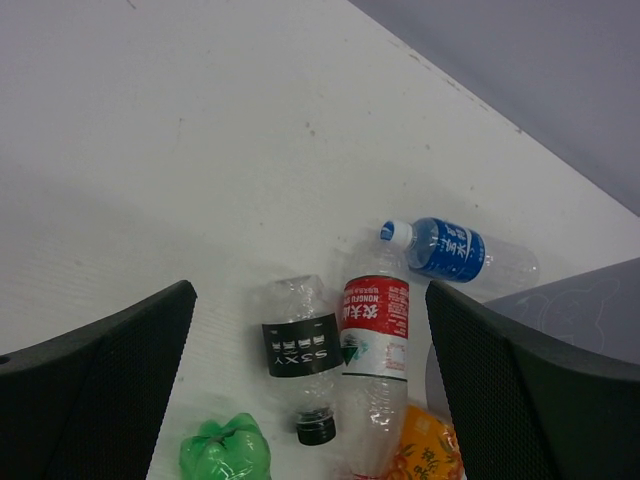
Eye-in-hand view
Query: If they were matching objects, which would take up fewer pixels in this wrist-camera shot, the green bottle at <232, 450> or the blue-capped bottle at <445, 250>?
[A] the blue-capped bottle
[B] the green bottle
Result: [A] the blue-capped bottle
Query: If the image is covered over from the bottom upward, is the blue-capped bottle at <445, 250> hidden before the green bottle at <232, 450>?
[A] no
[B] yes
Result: [A] no
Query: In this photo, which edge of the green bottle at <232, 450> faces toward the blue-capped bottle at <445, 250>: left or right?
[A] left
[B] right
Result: [B] right
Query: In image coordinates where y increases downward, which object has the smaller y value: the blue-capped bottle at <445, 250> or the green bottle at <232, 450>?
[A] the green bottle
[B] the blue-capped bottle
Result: [B] the blue-capped bottle
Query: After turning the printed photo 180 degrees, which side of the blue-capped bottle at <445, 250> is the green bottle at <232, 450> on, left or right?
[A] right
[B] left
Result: [A] right
